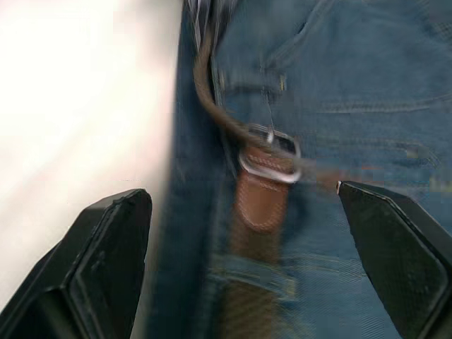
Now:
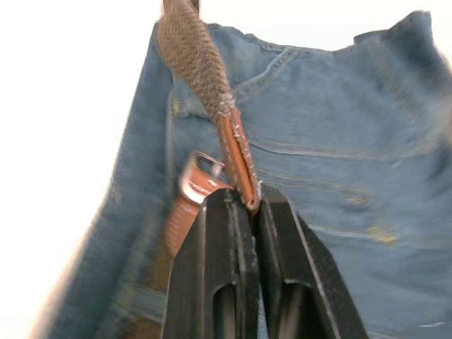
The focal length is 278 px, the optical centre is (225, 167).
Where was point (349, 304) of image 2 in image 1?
on the gripper
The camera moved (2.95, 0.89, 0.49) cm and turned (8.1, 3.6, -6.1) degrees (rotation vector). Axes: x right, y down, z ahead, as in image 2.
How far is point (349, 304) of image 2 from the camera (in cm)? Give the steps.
Match in image 1: it moves with the camera, so can't triangulate
Estimated depth ≈ 5.6 cm
